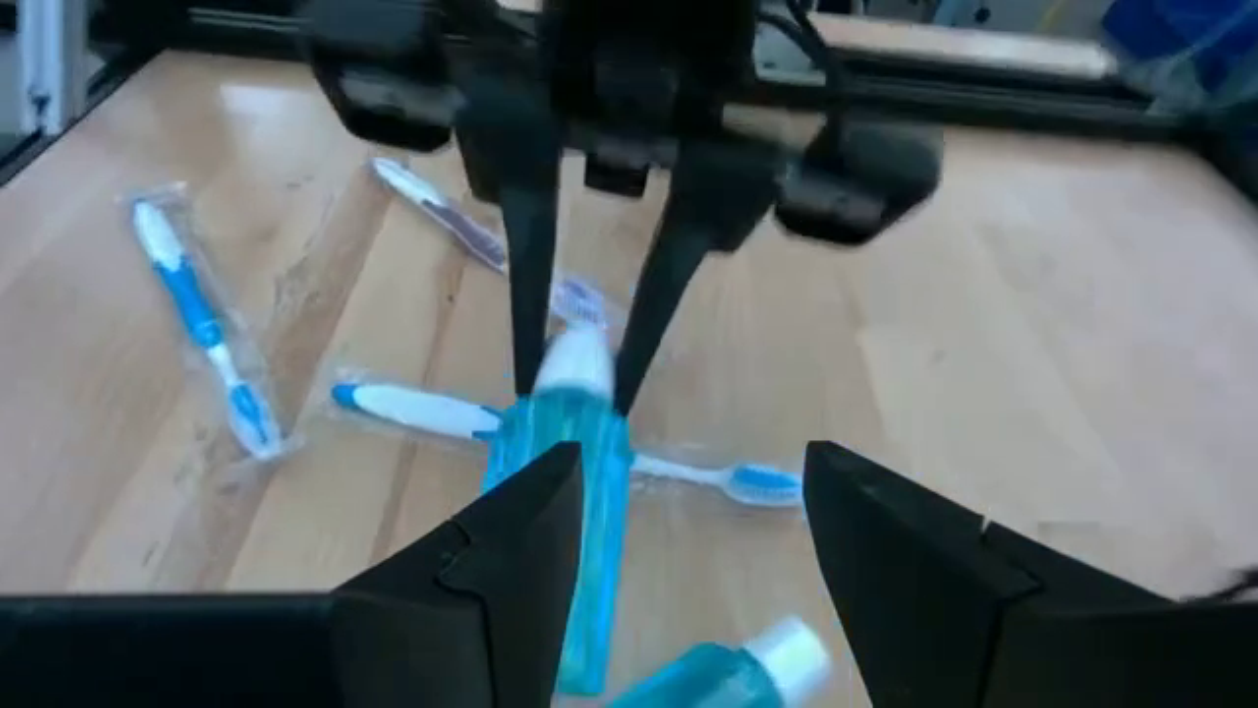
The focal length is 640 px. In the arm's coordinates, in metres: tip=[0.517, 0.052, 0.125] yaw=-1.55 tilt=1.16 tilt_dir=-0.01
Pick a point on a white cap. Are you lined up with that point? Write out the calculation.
White cap: at (789, 649)
Spot straight below the gripper: (641, 680)
Error right in the picture ≈ 0.042 m
Error up in the picture ≈ 0.006 m
Picture right, in the arm's axes = (cos(yaw), sin(yaw)) = (cos(-1.55), sin(-1.55)) = (0.021, -1.000)
Picture up, in the arm's axes = (-sin(yaw), cos(yaw)) = (1.000, 0.021)
Move = error right × picture right + error up × picture up = 0.042 × (0.021, -1.000) + 0.006 × (1.000, 0.021) = (0.007, -0.042) m
New position = tip + move = (0.517, 0.052) + (0.007, -0.042) = (0.524, 0.010) m
Length of the move = √(0.007² + (-0.042)²) = 0.043 m
Lined up (within 0.02 m)? 0.043 ≥ 0.02, so no
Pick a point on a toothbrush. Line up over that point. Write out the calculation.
Toothbrush: at (250, 419)
Spot straight below the gripper: (641, 680)
Error right in the picture ≈ -0.136 m
Error up in the picture ≈ 0.076 m
Picture right, in the arm's axes = (cos(yaw), sin(yaw)) = (cos(-1.55), sin(-1.55)) = (0.021, -1.000)
Picture up, in the arm's axes = (-sin(yaw), cos(yaw)) = (1.000, 0.021)
Move = error right × picture right + error up × picture up = -0.136 × (0.021, -1.000) + 0.076 × (1.000, 0.021) = (0.073, 0.138) m
New position = tip + move = (0.517, 0.052) + (0.073, 0.138) = (0.590, 0.190) m
Length of the move = √(0.073² + 0.138²) = 0.156 m
Lined up to begin with (within 0.02 m)? 0.156 ≥ 0.02, so no
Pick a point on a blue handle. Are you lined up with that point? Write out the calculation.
Blue handle: at (193, 307)
Spot straight below the gripper: (641, 680)
Error right in the picture ≈ -0.185 m
Error up in the picture ≈ 0.136 m
Picture right, in the arm's axes = (cos(yaw), sin(yaw)) = (cos(-1.55), sin(-1.55)) = (0.021, -1.000)
Picture up, in the arm's axes = (-sin(yaw), cos(yaw)) = (1.000, 0.021)
Move = error right × picture right + error up × picture up = -0.185 × (0.021, -1.000) + 0.136 × (1.000, 0.021) = (0.132, 0.188) m
New position = tip + move = (0.517, 0.052) + (0.132, 0.188) = (0.649, 0.240) m
Length of the move = √(0.132² + 0.188²) = 0.230 m
Lined up (within 0.02 m)? 0.230 ≥ 0.02, so no
